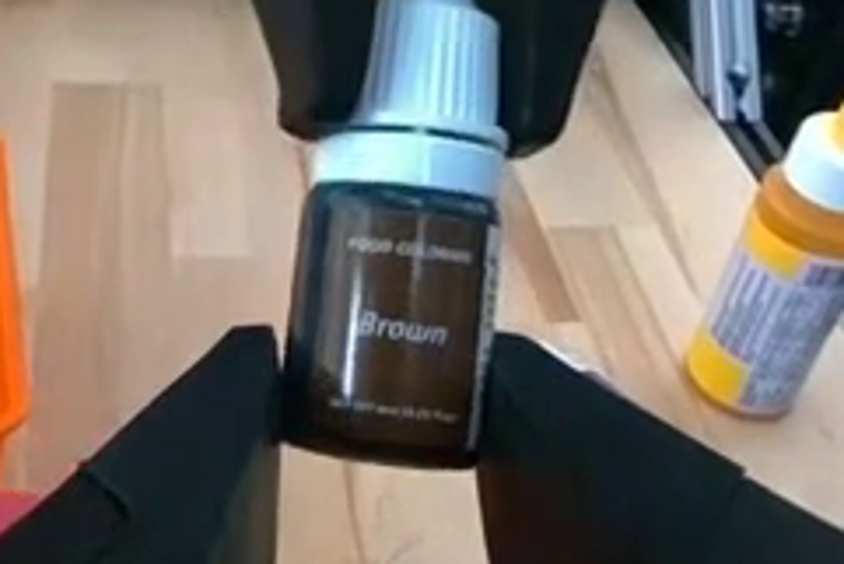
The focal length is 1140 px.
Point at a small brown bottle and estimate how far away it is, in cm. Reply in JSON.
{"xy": [390, 324], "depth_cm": 9.4}
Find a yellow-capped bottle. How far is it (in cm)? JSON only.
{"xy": [817, 218], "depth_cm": 30.3}
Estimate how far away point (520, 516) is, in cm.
9.0
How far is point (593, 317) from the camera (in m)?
0.38
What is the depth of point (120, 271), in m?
0.38
